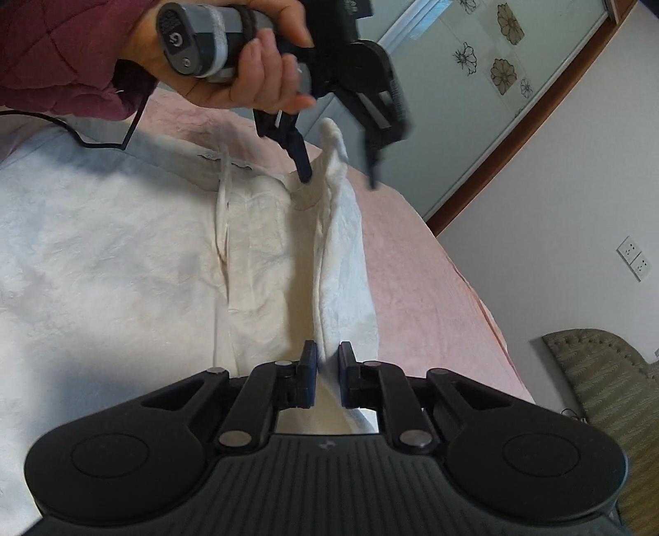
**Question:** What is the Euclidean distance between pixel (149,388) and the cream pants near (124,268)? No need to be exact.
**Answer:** about 3in

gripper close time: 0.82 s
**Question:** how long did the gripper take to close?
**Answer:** 0.82 s

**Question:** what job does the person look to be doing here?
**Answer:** folding or handling a white garment

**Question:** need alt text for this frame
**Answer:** A black gripper pinches white fabric on a pink bed while a hand holds a second gripper above it.

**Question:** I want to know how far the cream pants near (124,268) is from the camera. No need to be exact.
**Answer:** about 6in

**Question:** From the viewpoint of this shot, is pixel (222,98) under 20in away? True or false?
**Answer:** true

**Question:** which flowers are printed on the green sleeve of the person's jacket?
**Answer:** The sleeve is dark red or maroon, not green, and it has no flower print, just quilted-looking stitching.

